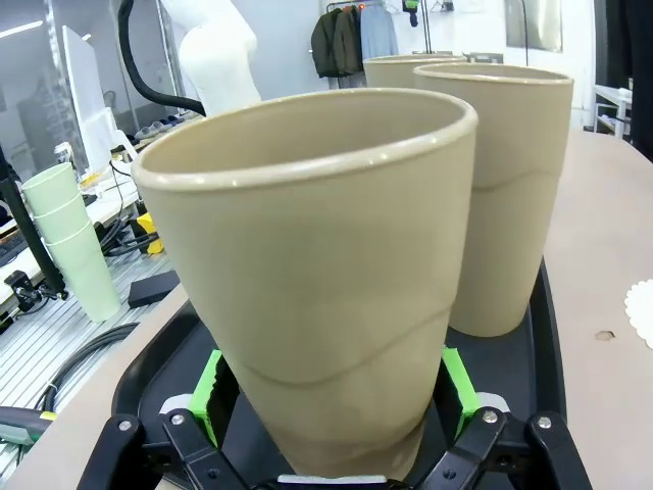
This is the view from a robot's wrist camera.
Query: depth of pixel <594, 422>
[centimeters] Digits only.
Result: 15.3
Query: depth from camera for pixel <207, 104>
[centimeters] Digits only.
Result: 60.0
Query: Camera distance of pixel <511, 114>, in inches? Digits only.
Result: 5.4
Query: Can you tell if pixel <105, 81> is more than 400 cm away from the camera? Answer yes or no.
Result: No.
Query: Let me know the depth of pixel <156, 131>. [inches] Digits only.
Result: 104.6
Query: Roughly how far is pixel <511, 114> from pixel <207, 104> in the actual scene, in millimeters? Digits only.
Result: 589
